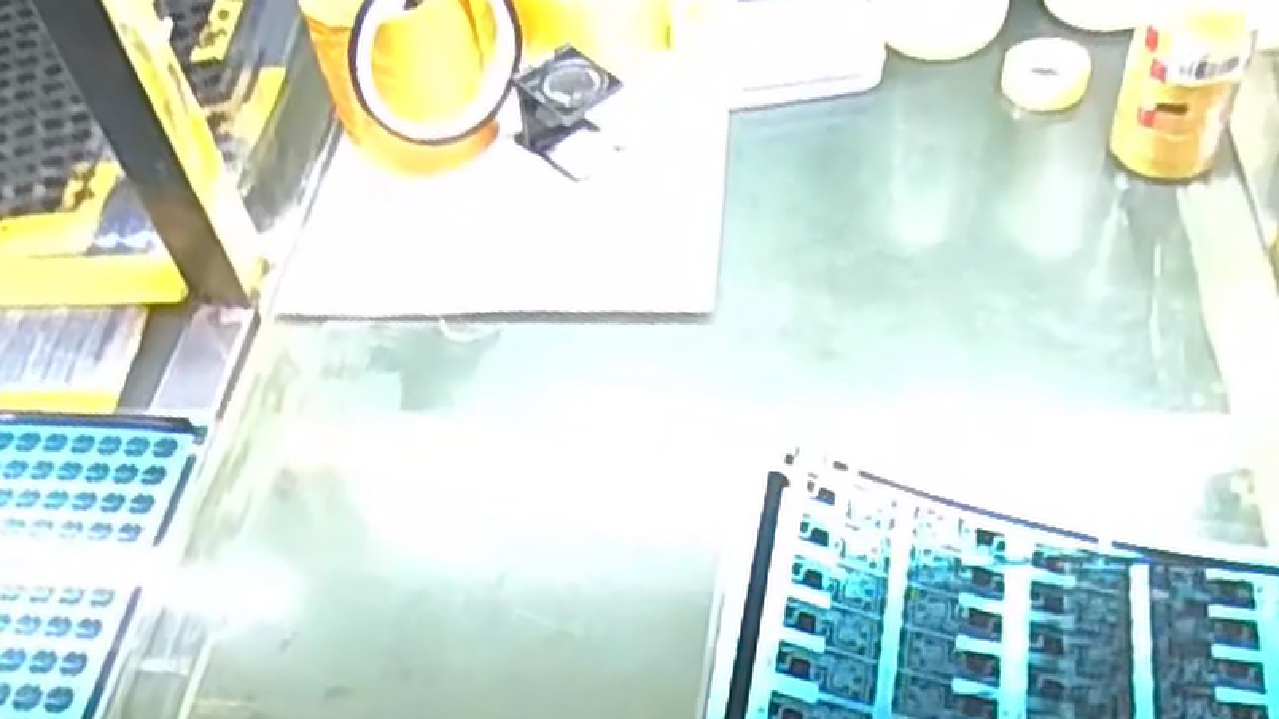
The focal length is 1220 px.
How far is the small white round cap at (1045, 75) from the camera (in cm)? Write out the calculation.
Edges: (999, 75), (1091, 75)
Real size ≈ 4.8 cm
Size in pixels = 1091 - 999 = 92 px
Depth = focal length · real size / size in pixels = 1220 · 4.8 / 92 = 63.7 cm
